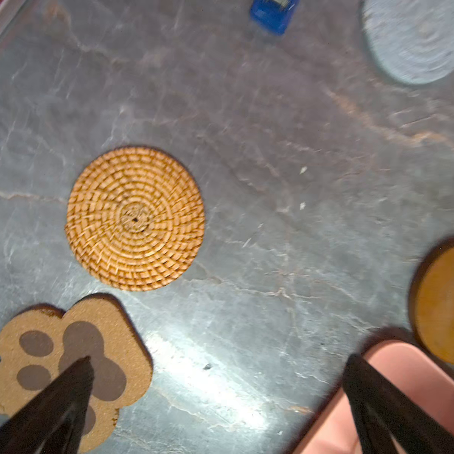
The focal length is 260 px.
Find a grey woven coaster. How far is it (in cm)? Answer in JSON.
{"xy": [419, 33], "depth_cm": 22.1}
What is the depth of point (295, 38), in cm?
21.5
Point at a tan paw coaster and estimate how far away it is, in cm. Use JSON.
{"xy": [45, 339], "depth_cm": 20.1}
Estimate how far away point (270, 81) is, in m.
0.215
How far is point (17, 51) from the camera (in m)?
0.193
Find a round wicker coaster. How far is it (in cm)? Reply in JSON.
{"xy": [134, 229], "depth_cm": 20.8}
